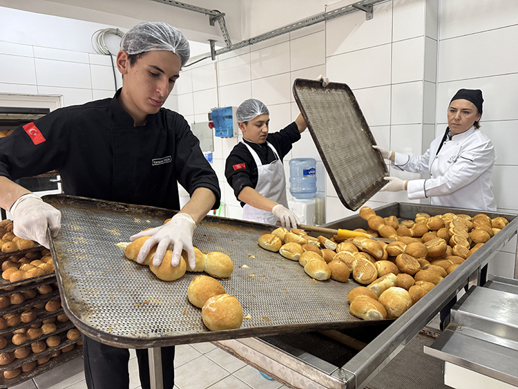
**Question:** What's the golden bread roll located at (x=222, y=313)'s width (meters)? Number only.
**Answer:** 0.09

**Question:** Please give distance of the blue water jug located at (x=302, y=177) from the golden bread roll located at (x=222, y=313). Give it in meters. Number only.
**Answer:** 2.77

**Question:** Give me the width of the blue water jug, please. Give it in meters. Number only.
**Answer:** 0.23

